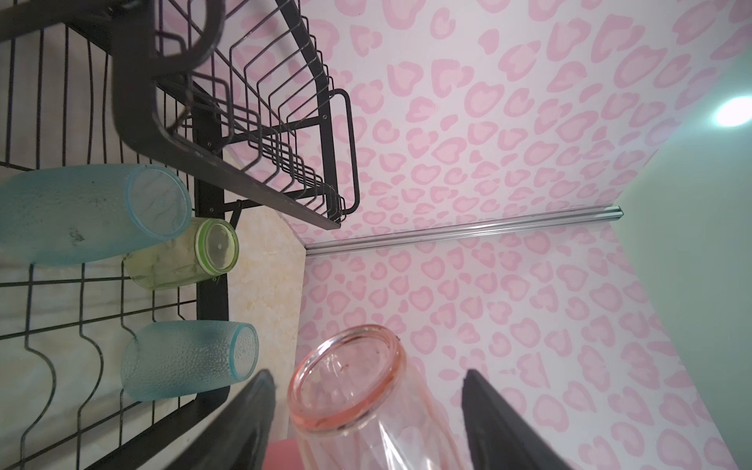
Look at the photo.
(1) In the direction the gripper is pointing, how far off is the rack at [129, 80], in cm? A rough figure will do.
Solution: About 5 centimetres.
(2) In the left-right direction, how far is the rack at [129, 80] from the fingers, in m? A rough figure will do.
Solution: About 0.09 metres left.
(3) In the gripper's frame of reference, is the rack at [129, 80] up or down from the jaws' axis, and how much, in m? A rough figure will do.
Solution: Move 0.09 metres up.
